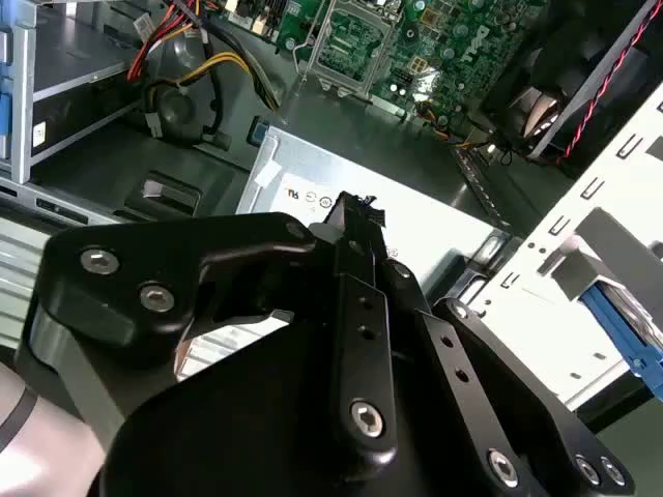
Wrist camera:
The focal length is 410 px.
Prompt: Given pixel (500,18) and the disk located at (625,333), return the one farther from the camera.
Response: disk located at (625,333)

Prompt: Given pixel (29,409) and pixel (635,251), return the one farther from the camera.
Response: pixel (29,409)

Prompt: Given pixel (637,216) and pixel (503,287), return the one farther from the camera.
Response: pixel (637,216)

Prompt: In this picture, how far from the camera is pixel (31,171) (mm)? A rough figure will do. Digits only.
Response: 234

Prompt: please estimate depth for pixel (295,96)
Give it in mm. A rough figure will do. Digits only.
Response: 249

